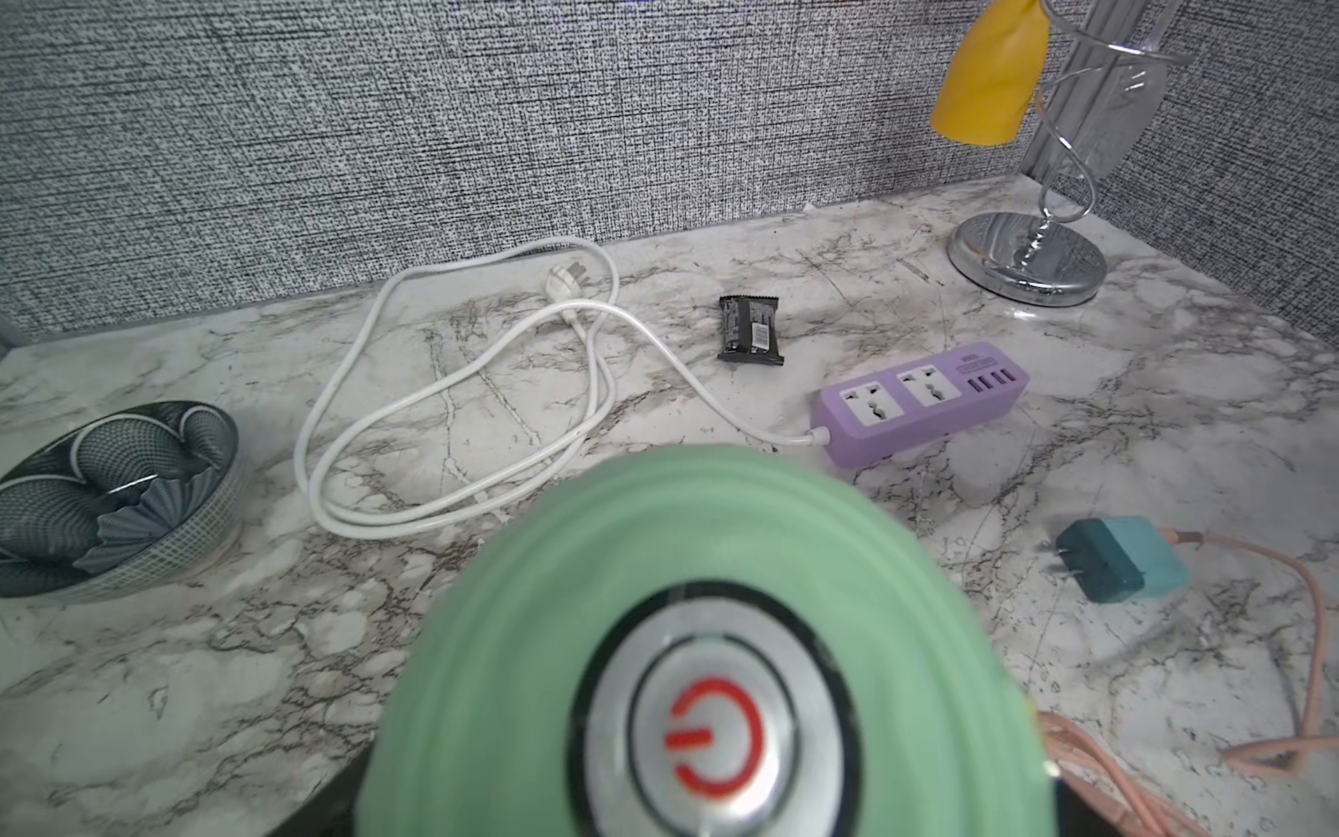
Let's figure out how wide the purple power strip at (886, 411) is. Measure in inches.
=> about 2.1 inches
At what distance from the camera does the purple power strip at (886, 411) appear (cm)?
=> about 31.7 centimeters
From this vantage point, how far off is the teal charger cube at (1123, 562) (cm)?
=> about 25.7 centimeters
